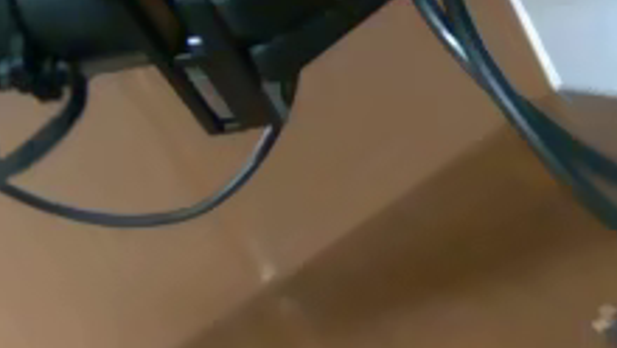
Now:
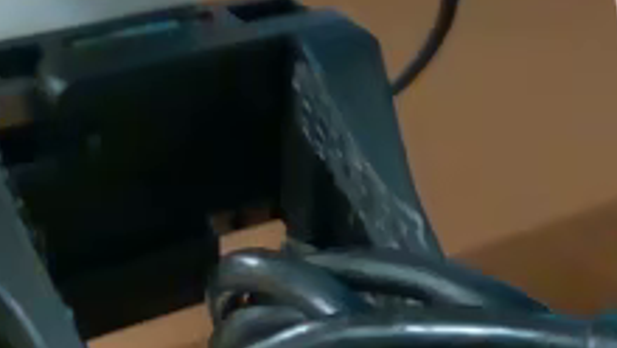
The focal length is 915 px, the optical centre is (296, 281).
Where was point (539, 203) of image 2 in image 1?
[456, 133]
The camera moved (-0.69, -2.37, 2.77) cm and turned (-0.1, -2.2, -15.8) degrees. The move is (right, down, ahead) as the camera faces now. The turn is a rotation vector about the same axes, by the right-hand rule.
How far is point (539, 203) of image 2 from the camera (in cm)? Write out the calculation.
Same point in image 1: (456, 133)
Lens distortion: small
Without the rotation = (456, 133) rotated by (0.1, 2.2, 15.8) degrees = (527, 185)
Parallax in y = 185 - 203 = -18 px
Pixels from centre = 185 - 281 = -96 px
Depth = (focal length · move down - pixels from centre · move ahead) / parallax = (915 · (-2.37) - (-96) · 2.77) / (-18) = (-2168.55 - (-265.92)) / (-18) = -1902.63 / (-18) = 105.7 cm
